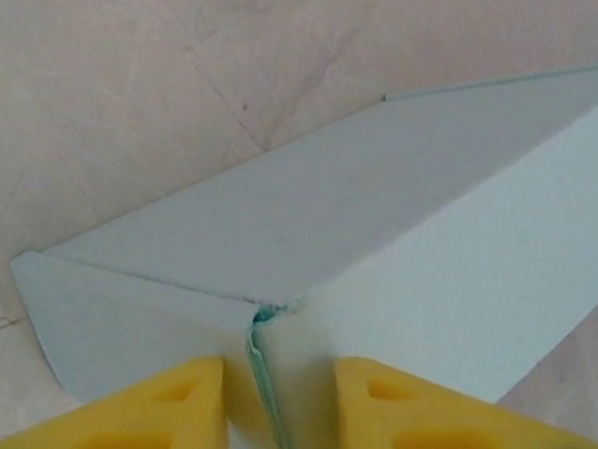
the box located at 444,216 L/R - Right
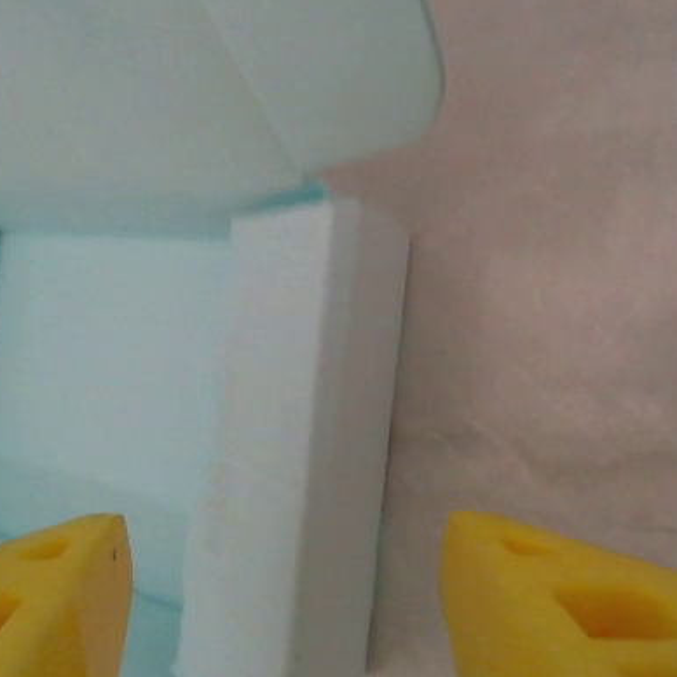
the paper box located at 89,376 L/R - Left
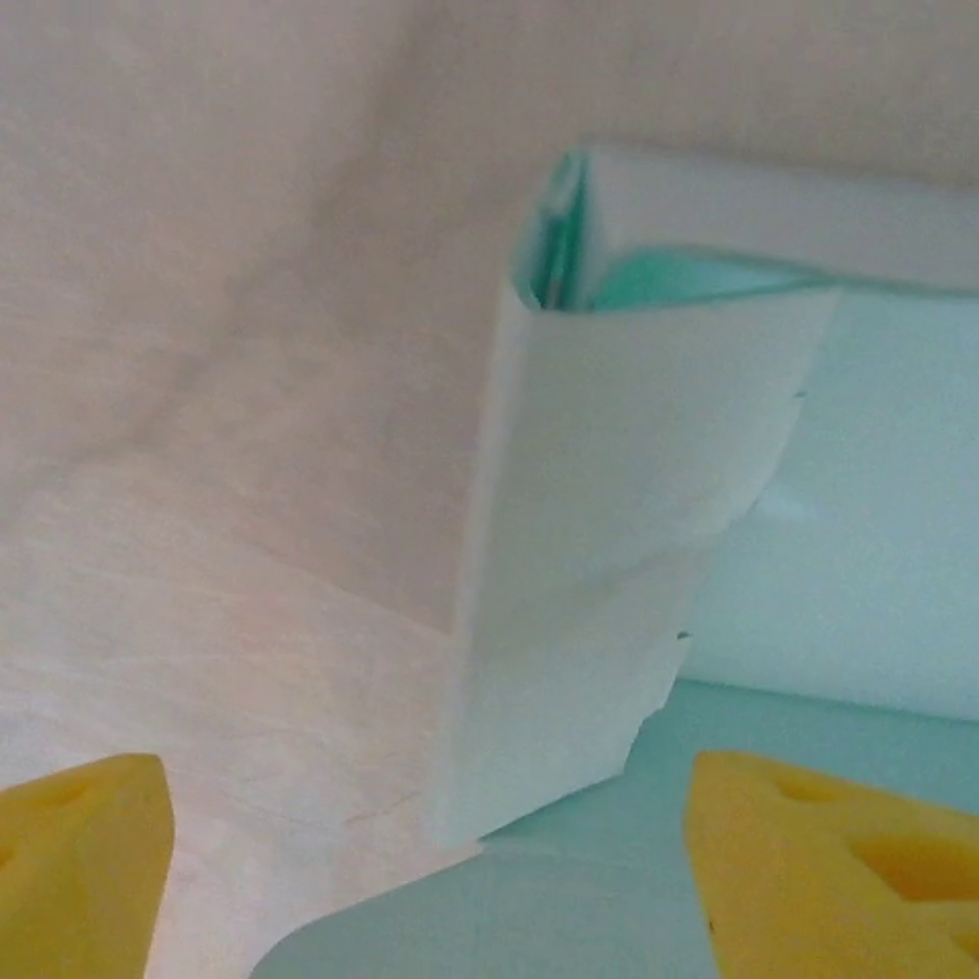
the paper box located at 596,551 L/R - Right
